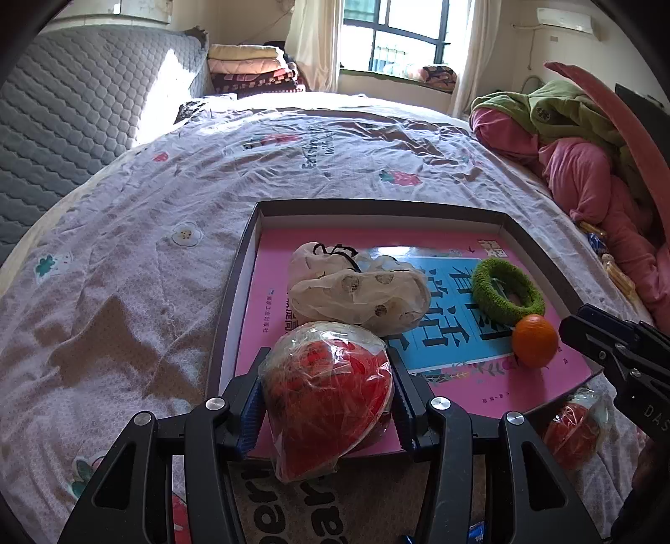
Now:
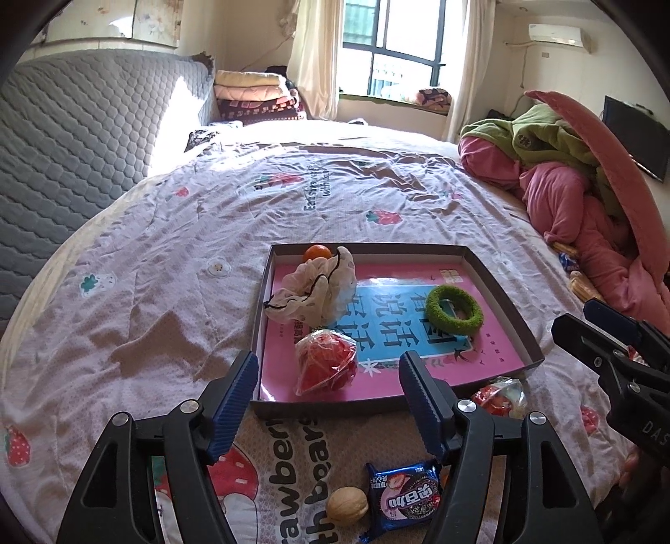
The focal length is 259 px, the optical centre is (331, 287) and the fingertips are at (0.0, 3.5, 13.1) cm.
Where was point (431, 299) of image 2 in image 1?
[481, 277]
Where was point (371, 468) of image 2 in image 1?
[407, 537]
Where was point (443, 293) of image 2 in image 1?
[493, 269]
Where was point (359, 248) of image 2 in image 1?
[378, 208]
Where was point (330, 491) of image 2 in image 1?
out of view
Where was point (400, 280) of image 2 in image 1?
[432, 251]
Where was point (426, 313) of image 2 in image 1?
[474, 296]
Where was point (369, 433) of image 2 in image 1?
[407, 489]
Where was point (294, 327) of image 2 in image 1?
[286, 317]
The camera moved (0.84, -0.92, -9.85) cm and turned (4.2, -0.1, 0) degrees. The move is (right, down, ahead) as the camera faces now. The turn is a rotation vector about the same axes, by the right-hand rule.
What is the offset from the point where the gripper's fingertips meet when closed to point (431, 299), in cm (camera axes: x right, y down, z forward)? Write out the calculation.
Same point in image 1: (481, 277)
Lens distortion: too large to triangulate
Estimated depth ≈ 29.2 cm
Right of the camera ≈ 11.9 cm
Down from the camera ≈ 1.5 cm
Offset = (right, down, depth) − fingertips = (11.9, 1.5, 29.2) − (0.0, 3.5, 13.1) = (11.9, -2.0, 16.1) cm
Is that point where the fingertips would close? no
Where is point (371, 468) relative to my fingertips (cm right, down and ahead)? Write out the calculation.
Same point in image 1: (407, 537)
Lens distortion: too large to triangulate
Estimated depth ≈ 16.2 cm
Right of the camera ≈ 3.1 cm
Down from the camera ≈ 14.0 cm
Offset = (right, down, depth) − fingertips = (3.1, 14.0, 16.2) − (0.0, 3.5, 13.1) = (3.1, 10.5, 3.1) cm
Is that point where the fingertips would close? no
